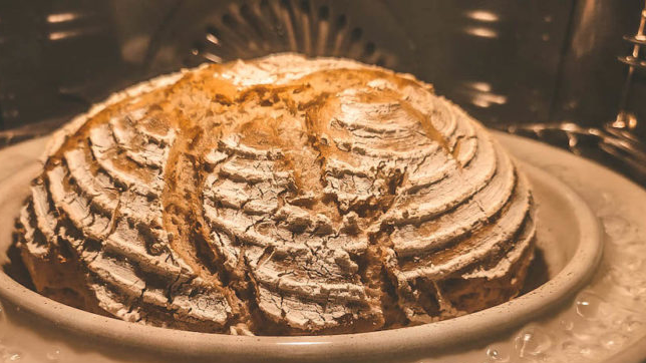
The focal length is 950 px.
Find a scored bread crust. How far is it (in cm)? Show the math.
Pixel: (278, 203)
Opposite edges: (25, 203), (531, 203)
Apparent size = 531 − 25 = 506 px
Physical size ≈ 22.5 cm
Distance from the camera = focal length × physical size / apparent size = 950 × 22.5 / 506 = 42.2 cm
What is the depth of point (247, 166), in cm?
41.6
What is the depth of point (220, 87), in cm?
45.7
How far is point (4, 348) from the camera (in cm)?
37.3
